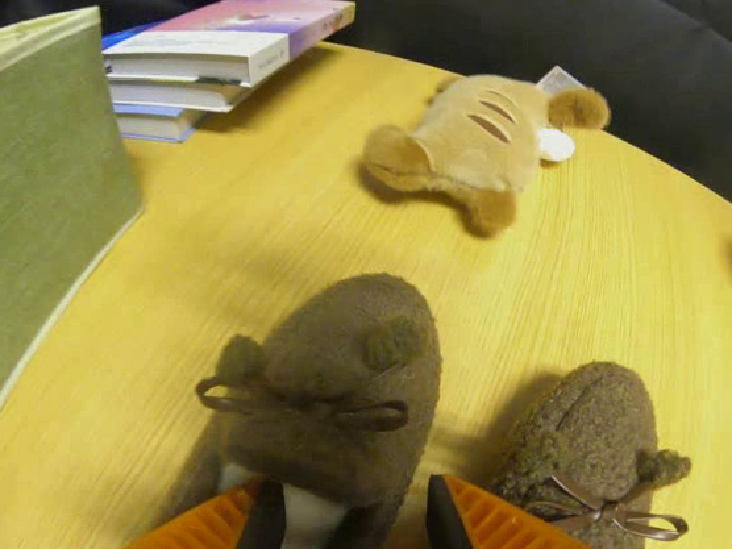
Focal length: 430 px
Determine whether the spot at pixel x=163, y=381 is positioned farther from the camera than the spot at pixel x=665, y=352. No
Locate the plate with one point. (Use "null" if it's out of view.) null
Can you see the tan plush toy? Yes
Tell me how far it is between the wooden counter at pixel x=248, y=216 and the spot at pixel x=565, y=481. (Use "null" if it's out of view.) Roughly 24.8 centimeters
